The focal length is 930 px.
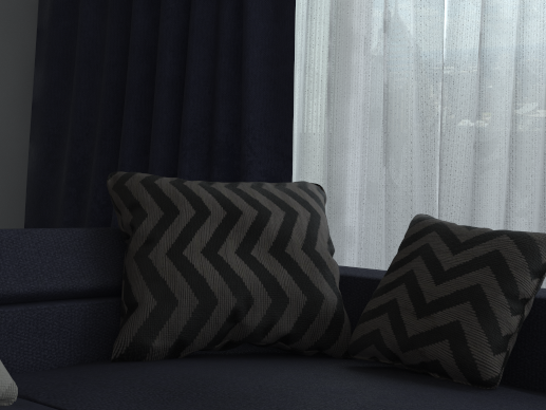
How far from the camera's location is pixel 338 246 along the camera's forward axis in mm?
3262

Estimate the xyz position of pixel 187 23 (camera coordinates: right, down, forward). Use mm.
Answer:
(-346, -731, 3746)

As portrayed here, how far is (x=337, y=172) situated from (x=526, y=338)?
1.29m

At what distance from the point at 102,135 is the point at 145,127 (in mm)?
231

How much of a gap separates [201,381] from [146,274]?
15.8 inches

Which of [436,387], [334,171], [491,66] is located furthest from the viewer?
[334,171]

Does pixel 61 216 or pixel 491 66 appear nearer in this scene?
pixel 491 66

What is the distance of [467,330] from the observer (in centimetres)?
196

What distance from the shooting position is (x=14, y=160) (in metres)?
4.36

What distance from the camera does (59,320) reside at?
7.05 ft

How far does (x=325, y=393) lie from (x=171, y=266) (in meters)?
0.59

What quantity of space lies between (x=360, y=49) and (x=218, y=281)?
4.43 feet

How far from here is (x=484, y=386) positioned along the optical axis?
1.92m

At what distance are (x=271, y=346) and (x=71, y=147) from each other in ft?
7.01

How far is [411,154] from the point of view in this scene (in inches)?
122

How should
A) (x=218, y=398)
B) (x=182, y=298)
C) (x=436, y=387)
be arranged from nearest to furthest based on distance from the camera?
(x=218, y=398), (x=436, y=387), (x=182, y=298)

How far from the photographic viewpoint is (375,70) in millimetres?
3170

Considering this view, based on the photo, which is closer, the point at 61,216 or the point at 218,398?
the point at 218,398

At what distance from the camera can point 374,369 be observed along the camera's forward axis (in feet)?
6.96

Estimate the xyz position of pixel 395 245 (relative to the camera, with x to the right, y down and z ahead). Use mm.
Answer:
(404, 133, 3078)

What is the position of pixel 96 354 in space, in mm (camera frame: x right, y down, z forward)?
(-403, 340, 2223)

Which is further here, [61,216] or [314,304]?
[61,216]

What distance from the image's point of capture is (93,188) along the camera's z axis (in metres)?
4.05
